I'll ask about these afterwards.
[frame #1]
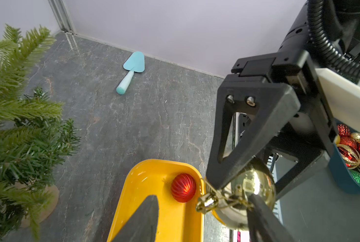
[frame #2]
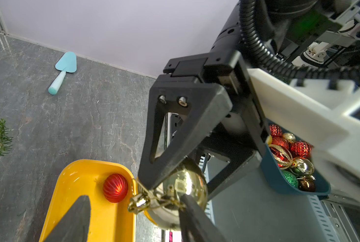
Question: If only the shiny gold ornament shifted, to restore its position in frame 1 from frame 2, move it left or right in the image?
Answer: right

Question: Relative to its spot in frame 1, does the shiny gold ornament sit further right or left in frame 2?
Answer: left

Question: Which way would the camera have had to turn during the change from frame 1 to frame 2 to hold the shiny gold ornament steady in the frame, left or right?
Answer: left

